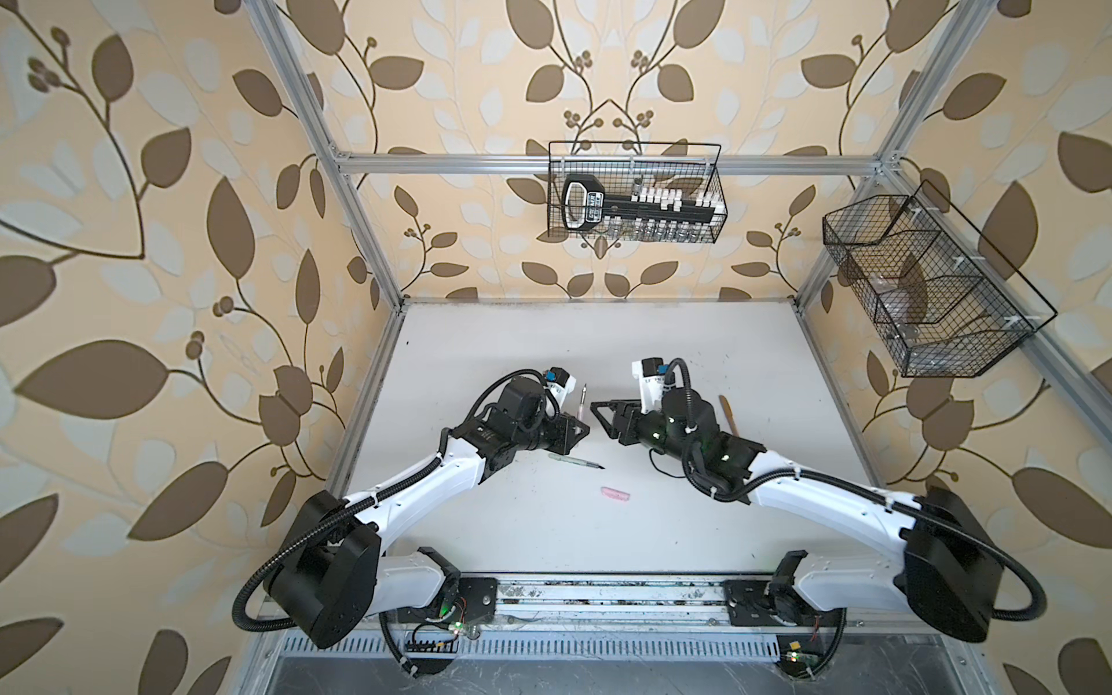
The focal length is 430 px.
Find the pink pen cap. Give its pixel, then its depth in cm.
(610, 492), 87.6 cm
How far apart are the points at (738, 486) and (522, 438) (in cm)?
32.5
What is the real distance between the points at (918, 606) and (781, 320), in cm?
85.7
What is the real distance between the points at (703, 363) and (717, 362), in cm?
3.5
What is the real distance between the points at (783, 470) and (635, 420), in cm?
22.5
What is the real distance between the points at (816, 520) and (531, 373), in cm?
48.3
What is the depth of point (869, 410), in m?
0.983
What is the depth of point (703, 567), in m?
0.787
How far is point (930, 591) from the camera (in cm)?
41.9
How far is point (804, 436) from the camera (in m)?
0.955
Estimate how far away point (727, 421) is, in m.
0.981
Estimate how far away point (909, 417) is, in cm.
87.6
